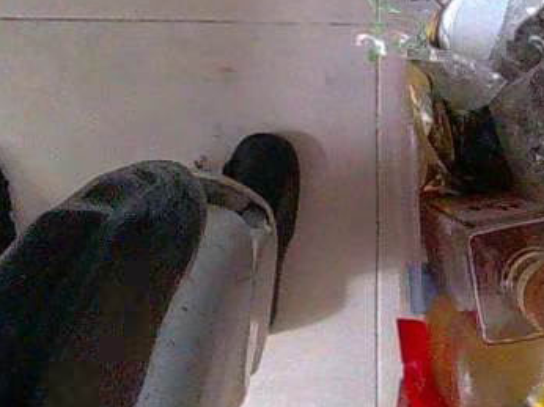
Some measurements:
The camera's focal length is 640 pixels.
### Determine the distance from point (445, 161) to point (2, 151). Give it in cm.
Around 43.8 centimeters, point to point.

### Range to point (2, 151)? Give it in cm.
About 63.4 centimeters from the camera.

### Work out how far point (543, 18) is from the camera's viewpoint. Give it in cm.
It's roughly 33.0 centimeters from the lens.

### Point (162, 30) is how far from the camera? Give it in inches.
23.9 inches, roughly.

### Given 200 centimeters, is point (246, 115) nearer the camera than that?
Yes.

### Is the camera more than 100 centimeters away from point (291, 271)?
No.

